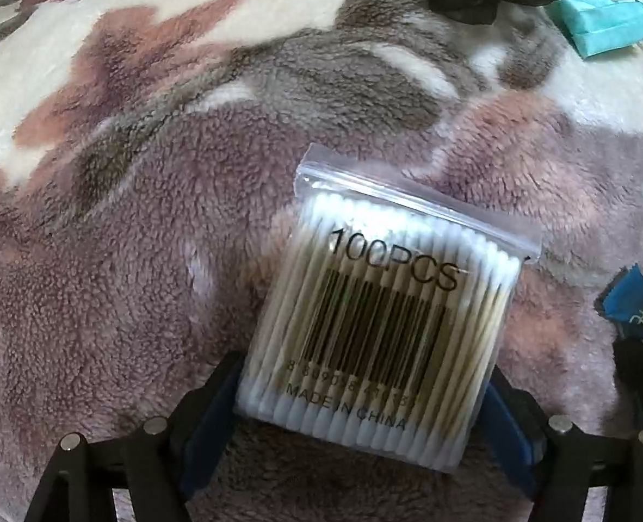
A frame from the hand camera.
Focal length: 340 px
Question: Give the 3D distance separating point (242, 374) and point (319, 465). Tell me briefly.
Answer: Estimated: 3.7 cm.

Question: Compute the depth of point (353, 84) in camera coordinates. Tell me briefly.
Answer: Looks like 10.8 cm.

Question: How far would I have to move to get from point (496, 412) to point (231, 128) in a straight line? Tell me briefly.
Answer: 12.2 cm

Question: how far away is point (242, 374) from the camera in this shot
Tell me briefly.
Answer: 8.9 cm or so.

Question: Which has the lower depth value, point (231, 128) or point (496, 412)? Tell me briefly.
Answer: It looks like point (496, 412) is nearer.

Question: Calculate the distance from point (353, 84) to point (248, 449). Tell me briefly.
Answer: Approximately 12.7 cm.

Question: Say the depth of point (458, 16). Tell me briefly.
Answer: 10.8 cm, roughly.

